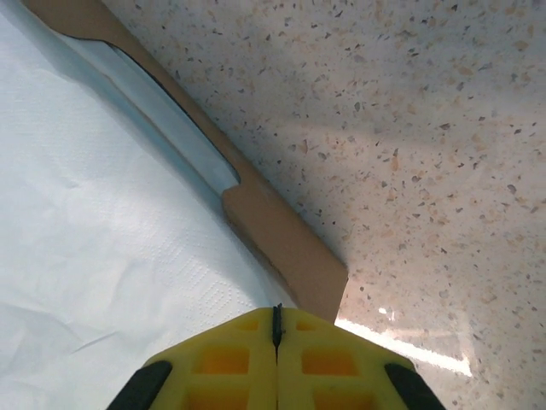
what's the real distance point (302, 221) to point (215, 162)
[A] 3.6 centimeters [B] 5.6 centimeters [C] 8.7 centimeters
B
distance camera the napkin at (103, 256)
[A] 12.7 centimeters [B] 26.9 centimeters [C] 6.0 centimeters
A
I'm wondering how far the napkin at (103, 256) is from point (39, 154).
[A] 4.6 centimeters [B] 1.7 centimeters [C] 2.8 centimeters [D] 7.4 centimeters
A
